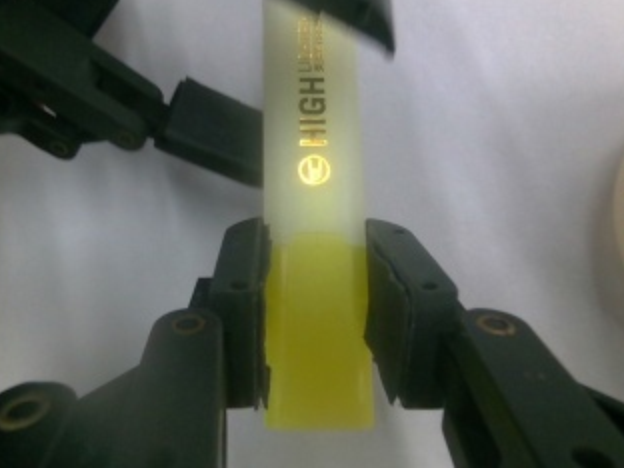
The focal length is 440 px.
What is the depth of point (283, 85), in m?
0.089
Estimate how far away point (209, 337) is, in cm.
6.4
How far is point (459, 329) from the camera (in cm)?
6.8
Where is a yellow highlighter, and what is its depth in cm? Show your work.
Pixel: (315, 349)
Endpoints: (264, 211), (362, 210)
Size in pixels = √((362 - 264)² + (211 - 210)²) = 98 px
Actual size ≈ 1.9 cm
Depth = focal length × actual size / size in pixels = 440 × 1.9 / 98 = 8.5 cm
